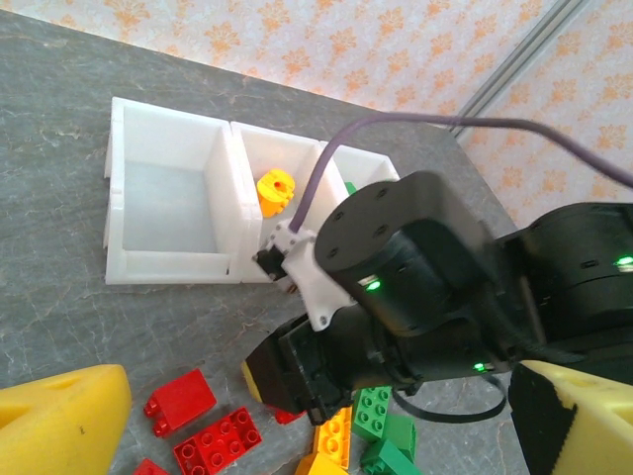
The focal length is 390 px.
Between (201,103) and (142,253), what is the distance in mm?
318

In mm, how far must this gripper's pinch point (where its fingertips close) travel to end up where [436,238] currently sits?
93

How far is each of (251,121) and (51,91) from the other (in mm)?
259

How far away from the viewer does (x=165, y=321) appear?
0.35m

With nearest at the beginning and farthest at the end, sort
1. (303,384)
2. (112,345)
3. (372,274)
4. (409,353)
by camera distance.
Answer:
1. (372,274)
2. (409,353)
3. (303,384)
4. (112,345)

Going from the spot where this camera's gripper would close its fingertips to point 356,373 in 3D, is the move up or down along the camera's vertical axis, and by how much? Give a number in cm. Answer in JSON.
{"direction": "down", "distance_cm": 5.1}

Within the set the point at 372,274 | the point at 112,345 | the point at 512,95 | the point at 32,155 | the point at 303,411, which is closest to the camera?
the point at 372,274

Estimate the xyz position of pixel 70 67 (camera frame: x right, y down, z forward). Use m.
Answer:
(-0.304, -0.216, 0.487)

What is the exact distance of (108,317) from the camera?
0.33m

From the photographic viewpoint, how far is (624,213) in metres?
0.19

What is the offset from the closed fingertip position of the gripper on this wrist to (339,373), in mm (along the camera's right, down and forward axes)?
(17, 54, 160)

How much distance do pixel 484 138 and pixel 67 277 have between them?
0.93 meters

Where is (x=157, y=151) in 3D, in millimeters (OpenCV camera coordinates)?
(-173, -97, 436)

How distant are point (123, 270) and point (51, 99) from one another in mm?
263

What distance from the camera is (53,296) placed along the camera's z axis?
321mm

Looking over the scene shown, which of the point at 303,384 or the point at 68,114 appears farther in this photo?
the point at 68,114

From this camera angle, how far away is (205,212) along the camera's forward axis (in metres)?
0.45

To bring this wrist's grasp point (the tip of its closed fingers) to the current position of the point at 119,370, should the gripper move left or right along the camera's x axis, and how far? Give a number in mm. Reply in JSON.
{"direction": "left", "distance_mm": 47}

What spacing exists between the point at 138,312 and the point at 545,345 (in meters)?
0.31

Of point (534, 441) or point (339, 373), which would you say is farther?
point (339, 373)

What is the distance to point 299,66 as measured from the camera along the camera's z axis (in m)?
0.73

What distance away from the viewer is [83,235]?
36.5cm

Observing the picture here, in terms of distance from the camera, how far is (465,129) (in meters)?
0.99

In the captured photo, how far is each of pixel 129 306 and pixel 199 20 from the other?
0.48 m

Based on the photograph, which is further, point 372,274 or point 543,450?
point 372,274

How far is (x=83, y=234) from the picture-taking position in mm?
365

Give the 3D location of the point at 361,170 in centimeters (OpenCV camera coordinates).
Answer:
(7.2, -9.7, 55.9)
